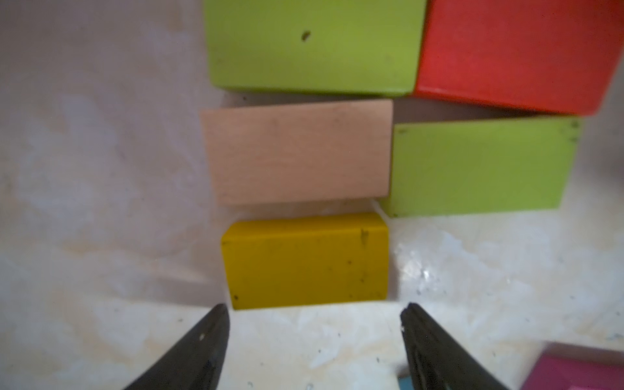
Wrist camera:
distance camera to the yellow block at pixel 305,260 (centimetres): 8.2
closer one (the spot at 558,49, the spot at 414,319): spot at 558,49
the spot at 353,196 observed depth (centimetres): 7.6
